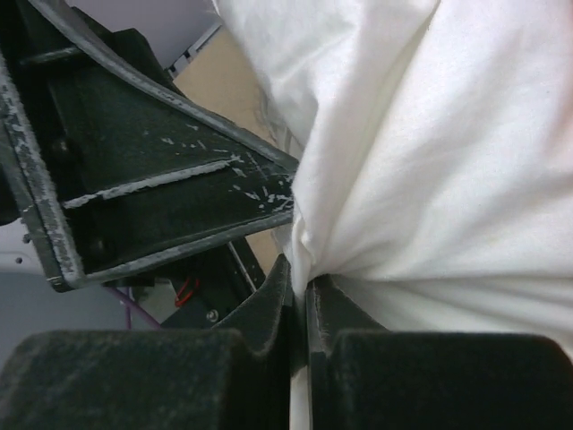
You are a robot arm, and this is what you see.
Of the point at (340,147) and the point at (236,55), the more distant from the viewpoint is the point at (236,55).
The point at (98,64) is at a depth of 11.4 centimetres.
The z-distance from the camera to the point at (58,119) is 11.5 centimetres.
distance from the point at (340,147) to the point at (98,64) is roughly 7.4 centimetres
